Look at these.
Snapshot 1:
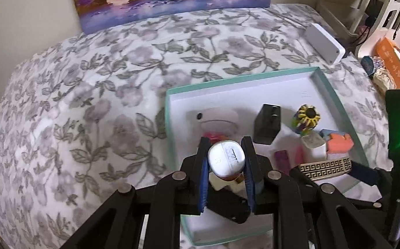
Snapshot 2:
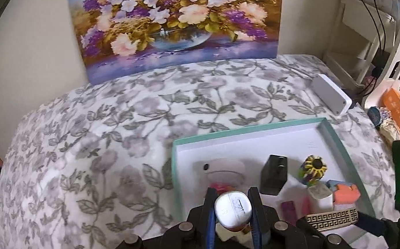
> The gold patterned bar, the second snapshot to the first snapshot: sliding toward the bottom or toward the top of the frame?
toward the top
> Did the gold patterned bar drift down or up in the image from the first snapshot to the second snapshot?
down
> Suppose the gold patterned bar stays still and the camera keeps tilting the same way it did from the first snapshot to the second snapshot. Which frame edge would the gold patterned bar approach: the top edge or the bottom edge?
the bottom edge
